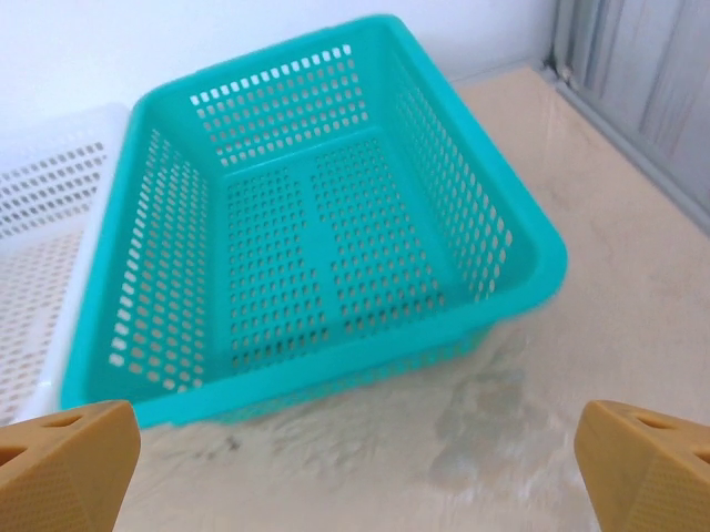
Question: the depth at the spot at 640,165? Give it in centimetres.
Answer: The depth is 39.6 cm.

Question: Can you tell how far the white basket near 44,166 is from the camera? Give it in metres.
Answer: The depth is 0.448 m.

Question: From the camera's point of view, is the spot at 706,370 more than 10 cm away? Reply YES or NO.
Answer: YES

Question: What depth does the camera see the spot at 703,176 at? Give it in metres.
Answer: Maybe 0.384 m.

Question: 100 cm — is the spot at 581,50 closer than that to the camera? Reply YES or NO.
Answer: YES

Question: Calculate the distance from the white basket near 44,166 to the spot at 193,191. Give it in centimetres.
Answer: It's about 16.6 cm.

